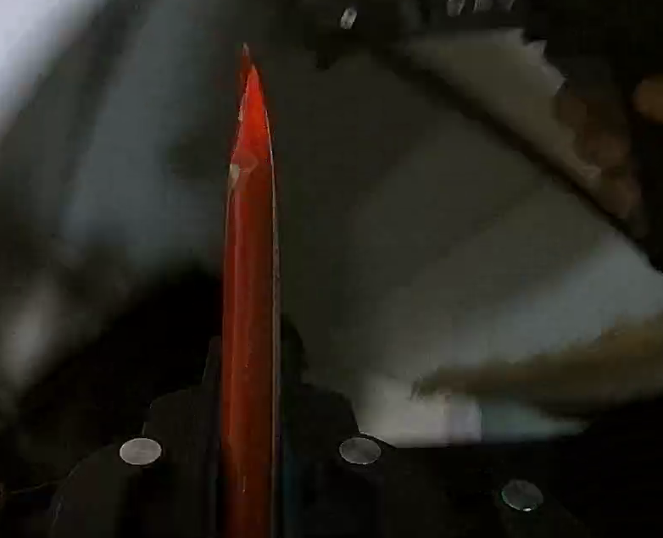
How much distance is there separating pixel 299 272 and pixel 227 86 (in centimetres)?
31.0

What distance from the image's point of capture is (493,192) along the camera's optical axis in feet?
1.80

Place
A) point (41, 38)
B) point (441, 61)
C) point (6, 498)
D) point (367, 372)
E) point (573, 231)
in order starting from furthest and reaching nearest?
point (367, 372)
point (573, 231)
point (441, 61)
point (41, 38)
point (6, 498)

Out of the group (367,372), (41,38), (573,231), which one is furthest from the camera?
(367,372)

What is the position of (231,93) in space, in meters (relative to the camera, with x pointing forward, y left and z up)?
(0.450, 0.089, 0.160)

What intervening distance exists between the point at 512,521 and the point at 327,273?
0.63 m

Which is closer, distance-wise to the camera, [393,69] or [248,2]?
[248,2]

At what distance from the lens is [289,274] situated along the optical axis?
0.71 m

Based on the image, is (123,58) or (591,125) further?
(123,58)

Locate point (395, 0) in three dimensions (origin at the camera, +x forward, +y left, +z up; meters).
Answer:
(0.148, -0.023, 0.083)

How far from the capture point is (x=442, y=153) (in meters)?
0.51

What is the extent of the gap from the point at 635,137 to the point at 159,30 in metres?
0.38

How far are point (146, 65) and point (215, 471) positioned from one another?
16.98 inches

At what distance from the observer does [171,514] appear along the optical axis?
0.07 metres

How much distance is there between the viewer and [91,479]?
72mm

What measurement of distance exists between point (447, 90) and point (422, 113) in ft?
0.11

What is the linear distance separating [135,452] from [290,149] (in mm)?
449

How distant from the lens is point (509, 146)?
49.4 cm

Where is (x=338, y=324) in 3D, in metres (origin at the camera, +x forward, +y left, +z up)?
(0.825, -0.012, -0.088)

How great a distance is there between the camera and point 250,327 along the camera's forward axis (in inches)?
3.83

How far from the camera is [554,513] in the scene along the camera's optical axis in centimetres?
7.0

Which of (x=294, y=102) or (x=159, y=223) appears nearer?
(x=294, y=102)

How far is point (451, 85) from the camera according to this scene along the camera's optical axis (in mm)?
437
